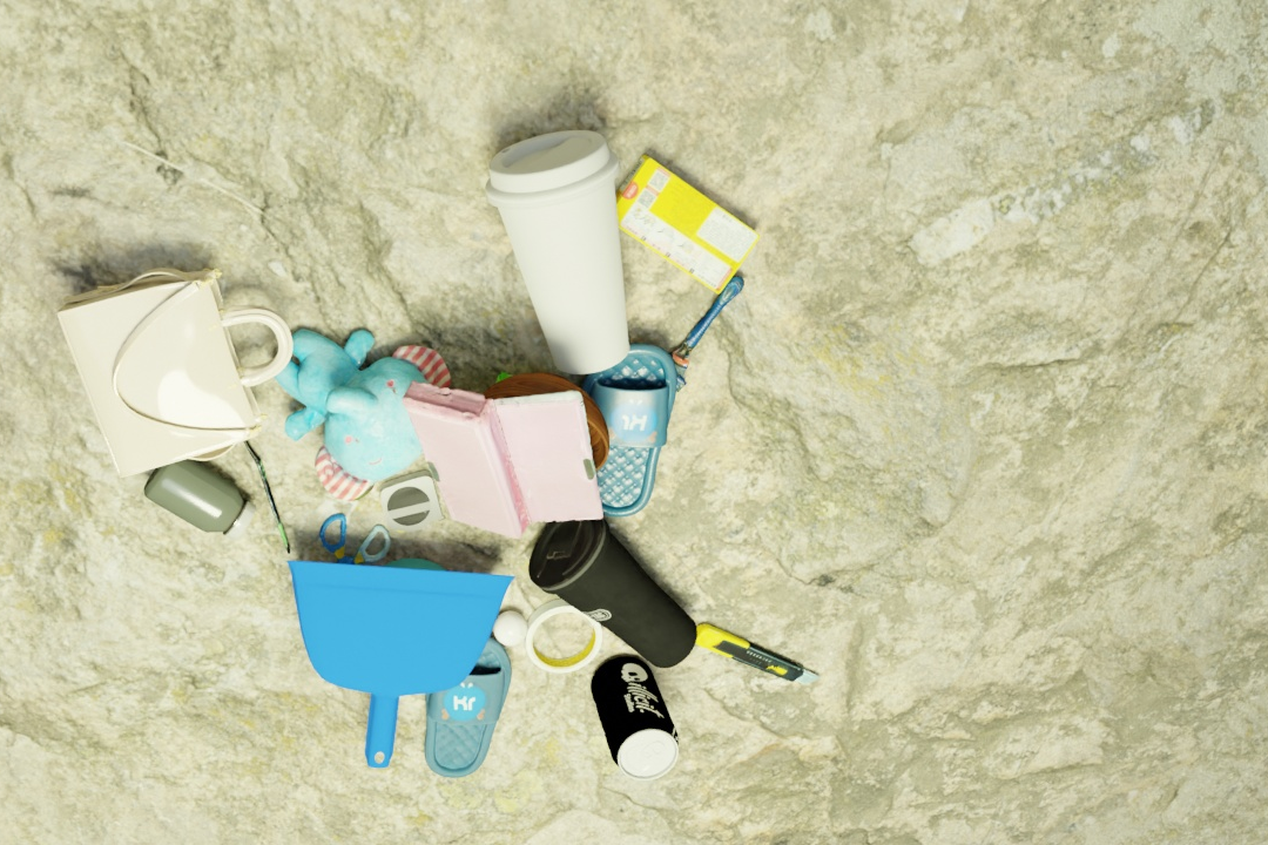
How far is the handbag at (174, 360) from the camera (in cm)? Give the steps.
Edges: (87, 397), (287, 326)
Actual span parallel to the image plane ≈ 21.0 cm
Apparent span = √((287 − 87)² + (397 − 326)²) = 212 px
Focal length ≈ 1080 px
Distance = focal length × actual span ÷ apparent span = 1080 × 21.0 ÷ 212 = 107.0 cm
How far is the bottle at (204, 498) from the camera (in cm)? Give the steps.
Edges: (154, 470), (247, 524)
Actual span parallel to the image plane ≈ 11.4 cm
Apparent span = √((247 − 154)² + (524 − 470)²) = 108 px
Distance = focal length × actual span ÷ apparent span = 1080 × 11.4 ÷ 108 = 114.0 cm
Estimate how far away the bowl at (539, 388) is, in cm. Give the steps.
Edges: (494, 383), (608, 456)
Actual span parallel to the image plane ≈ 13.9 cm
Apparent span = √((608 − 494)² + (456 − 383)²) = 135 px
Distance = focal length × actual span ÷ apparent span = 1080 × 13.9 ÷ 135 = 111.2 cm
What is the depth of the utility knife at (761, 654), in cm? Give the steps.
Edges: (695, 631), (816, 679)
Actual span parallel to the image plane ≈ 16.3 cm
Apparent span = √((816 − 695)² + (679 − 631)²) = 130 px
Distance = focal length × actual span ÷ apparent span = 1080 × 16.3 ÷ 130 = 135.4 cm
